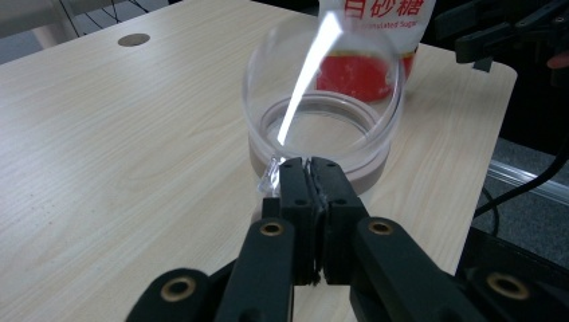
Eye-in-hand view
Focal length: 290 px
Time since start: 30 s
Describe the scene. A black two-fingered gripper reaches over a pale wood-grain table and closes at the near side of a clear, round container. Behind the container stands a red and white package with Chinese writing on it. Dark equipment and a grey floor can be seen past the table's edge.
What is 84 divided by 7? 84 divided by 7 is 12.
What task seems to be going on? Gripping a clear plastic container
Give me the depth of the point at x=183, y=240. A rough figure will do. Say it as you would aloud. Two hundred seventeen millimetres
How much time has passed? 30 seconds
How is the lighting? The scene is fairly evenly lit, with a bright streak of glare on the clear container.
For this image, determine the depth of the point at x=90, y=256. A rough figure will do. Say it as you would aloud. Two hundred six millimetres
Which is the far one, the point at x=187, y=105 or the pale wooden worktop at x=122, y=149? The point at x=187, y=105
